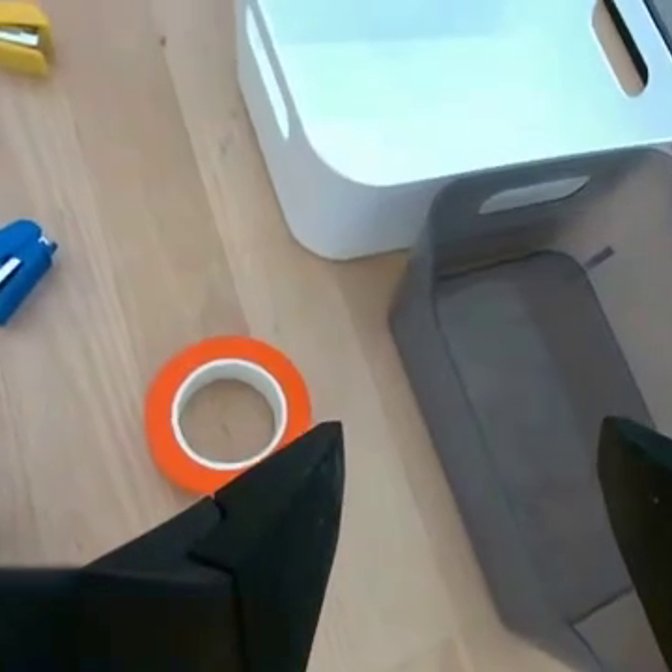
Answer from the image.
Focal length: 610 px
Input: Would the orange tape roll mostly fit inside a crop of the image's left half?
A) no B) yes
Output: B
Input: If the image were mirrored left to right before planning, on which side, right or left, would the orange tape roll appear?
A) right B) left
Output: A
